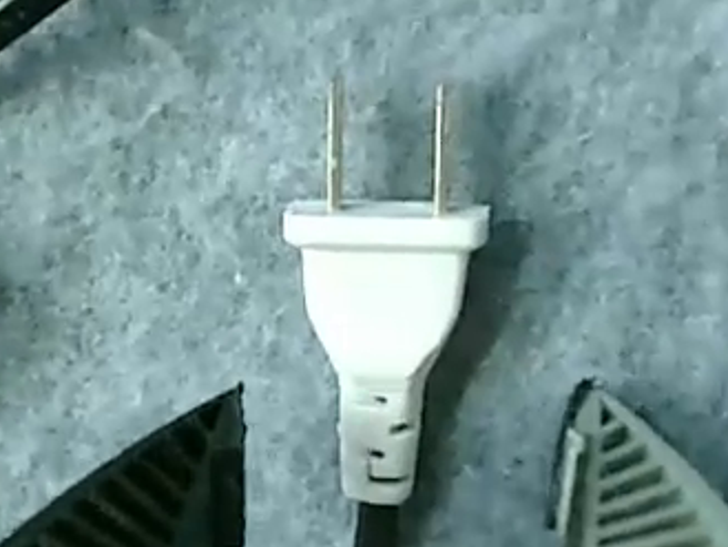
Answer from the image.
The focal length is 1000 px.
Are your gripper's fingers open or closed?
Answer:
Open
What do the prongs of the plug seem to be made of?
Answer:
Metal
Tell me the distance from the camera to point (279,359). A rough figure will do.
Answer:
131 millimeters.
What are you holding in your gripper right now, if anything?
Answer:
Nothing
